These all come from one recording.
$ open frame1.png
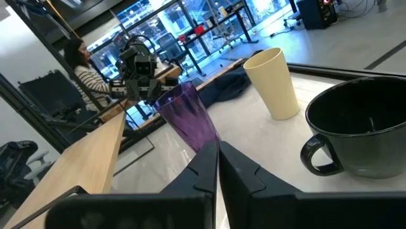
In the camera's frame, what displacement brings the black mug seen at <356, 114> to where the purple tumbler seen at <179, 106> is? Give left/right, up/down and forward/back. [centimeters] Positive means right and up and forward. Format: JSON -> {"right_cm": -24.5, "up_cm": 1.3, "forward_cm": 10.6}
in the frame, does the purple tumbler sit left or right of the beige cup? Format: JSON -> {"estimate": "left"}
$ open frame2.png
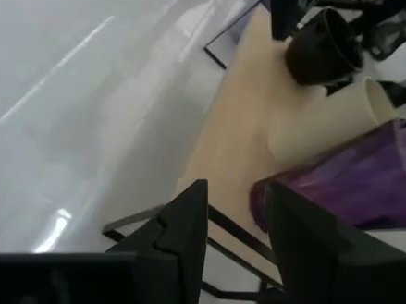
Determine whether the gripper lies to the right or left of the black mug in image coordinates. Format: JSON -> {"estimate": "left"}
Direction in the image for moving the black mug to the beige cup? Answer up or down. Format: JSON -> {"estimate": "down"}
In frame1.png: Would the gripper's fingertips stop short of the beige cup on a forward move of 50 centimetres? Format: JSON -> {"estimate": false}
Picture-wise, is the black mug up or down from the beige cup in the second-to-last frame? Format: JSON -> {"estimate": "down"}
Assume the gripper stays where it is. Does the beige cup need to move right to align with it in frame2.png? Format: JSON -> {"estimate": false}
